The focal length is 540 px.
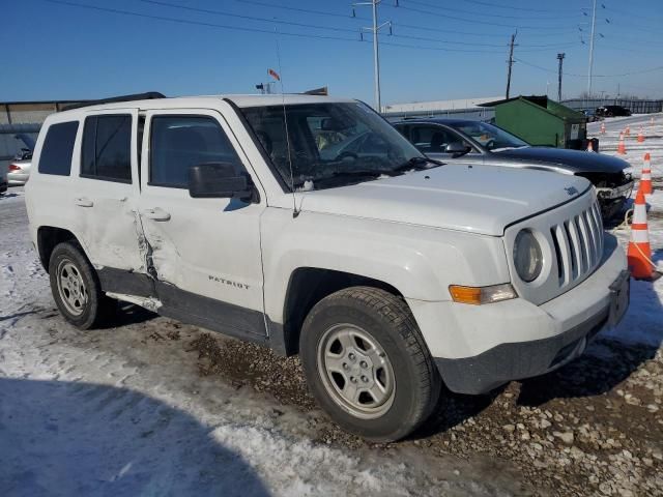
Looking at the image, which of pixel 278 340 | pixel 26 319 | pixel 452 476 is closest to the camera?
pixel 452 476

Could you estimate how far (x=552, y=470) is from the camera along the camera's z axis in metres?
2.71

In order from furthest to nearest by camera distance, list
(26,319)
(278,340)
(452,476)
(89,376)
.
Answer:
(26,319)
(89,376)
(278,340)
(452,476)

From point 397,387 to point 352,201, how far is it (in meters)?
1.01

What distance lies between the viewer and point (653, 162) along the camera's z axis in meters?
14.8

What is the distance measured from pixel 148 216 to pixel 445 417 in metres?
2.39

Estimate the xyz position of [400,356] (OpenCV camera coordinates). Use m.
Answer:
(0.34, 0.54, 2.70)

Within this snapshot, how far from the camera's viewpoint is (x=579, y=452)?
284 cm

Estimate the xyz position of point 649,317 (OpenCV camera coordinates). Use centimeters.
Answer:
(255, 55, 434)

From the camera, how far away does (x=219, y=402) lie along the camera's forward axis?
11.5ft

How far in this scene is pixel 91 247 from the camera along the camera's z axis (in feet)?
14.6

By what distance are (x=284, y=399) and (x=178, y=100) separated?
7.19 ft

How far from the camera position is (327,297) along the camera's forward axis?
2.99 metres

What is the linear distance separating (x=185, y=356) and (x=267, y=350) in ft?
2.11

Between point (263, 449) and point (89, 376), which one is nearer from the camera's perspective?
point (263, 449)

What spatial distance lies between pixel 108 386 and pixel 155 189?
1.42 m

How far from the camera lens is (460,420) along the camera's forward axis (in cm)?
319

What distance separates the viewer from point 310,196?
311cm

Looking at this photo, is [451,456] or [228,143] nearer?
[451,456]

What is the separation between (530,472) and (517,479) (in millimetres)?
99

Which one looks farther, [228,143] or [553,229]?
[228,143]

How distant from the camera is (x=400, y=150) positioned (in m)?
4.14

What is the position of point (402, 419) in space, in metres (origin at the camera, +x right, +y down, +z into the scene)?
(0.37, 0.89, 2.80)
